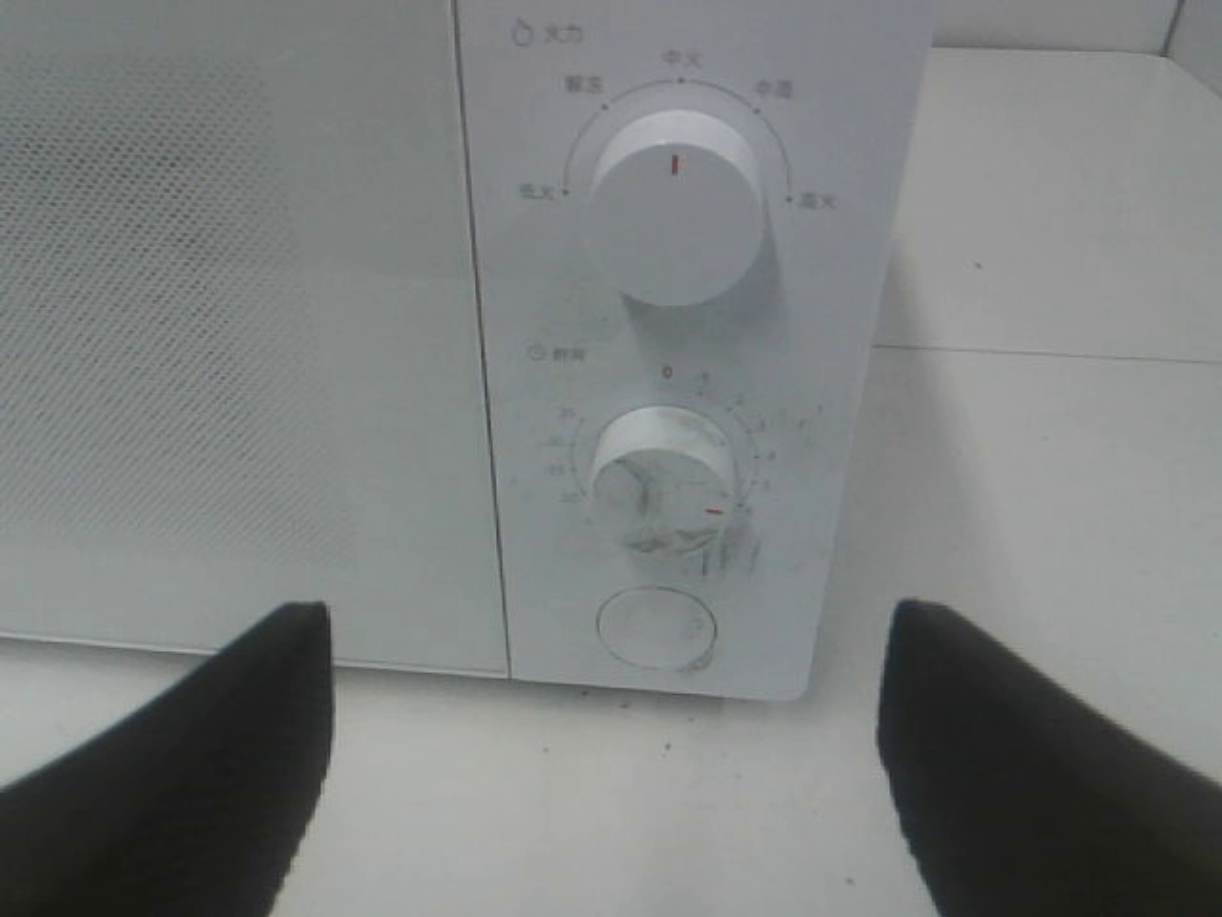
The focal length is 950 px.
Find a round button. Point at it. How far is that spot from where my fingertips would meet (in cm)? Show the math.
Where the fingertips would meet: pixel (611, 669), depth: about 12.0 cm
Round button: pixel (655, 629), depth: about 28.6 cm
Ahead = object depth - fingertip depth = 28.6 - 12.0 = 16.6 cm
Right of the fingertips: about 1.3 cm
Down from the fingertips: about 3.1 cm
Straight-line distance = sqrt(ahead^2 + right^2 + down^2) = sqrt(16.6^2 + 1.3^2 + 3.1^2) = 16.9 cm
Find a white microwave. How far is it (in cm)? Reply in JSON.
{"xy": [443, 319], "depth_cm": 23.2}
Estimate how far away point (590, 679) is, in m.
0.303
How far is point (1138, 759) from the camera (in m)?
0.082
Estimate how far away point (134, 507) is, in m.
0.282
